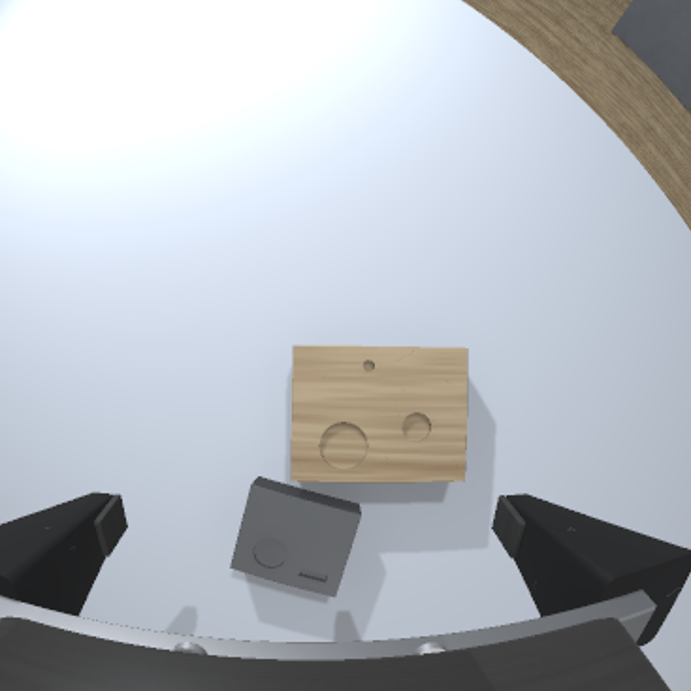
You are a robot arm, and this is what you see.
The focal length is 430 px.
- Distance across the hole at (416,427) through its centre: 0.019 metres
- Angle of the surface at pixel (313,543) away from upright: 90°
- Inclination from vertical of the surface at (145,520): 90°
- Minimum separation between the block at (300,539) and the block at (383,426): 0.010 metres
